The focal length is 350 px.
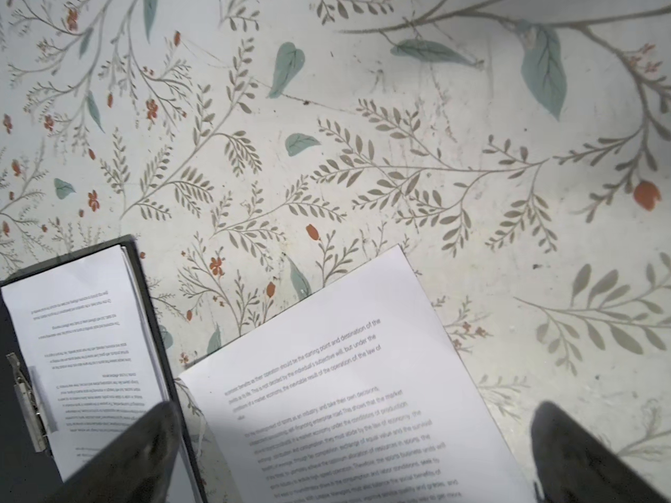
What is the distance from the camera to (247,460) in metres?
0.279

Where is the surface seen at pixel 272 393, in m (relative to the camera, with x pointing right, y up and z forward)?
(-0.042, -0.089, 0.252)

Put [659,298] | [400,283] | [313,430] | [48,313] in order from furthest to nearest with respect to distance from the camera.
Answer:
[48,313], [313,430], [400,283], [659,298]

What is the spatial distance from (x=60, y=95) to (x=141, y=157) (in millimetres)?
109

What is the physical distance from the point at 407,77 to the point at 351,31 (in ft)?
0.123

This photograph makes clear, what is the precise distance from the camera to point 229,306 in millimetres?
255

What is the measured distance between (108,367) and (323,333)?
9.22 inches

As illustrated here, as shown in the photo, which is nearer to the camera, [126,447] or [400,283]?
[126,447]

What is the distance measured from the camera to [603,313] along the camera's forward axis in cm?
14.4

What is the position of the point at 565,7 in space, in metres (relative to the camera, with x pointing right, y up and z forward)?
(0.090, 0.089, 0.126)

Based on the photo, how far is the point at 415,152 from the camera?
167 millimetres

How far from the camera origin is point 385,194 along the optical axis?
180mm

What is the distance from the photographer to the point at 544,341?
158 millimetres

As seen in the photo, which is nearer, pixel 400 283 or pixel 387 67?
pixel 387 67

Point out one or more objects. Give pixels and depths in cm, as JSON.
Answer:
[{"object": "metal clip", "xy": [28, 405], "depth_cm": 39.6}]

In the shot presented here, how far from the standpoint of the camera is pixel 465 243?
166 millimetres

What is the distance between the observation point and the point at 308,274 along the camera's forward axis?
215 mm

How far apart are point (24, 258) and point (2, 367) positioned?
166 millimetres
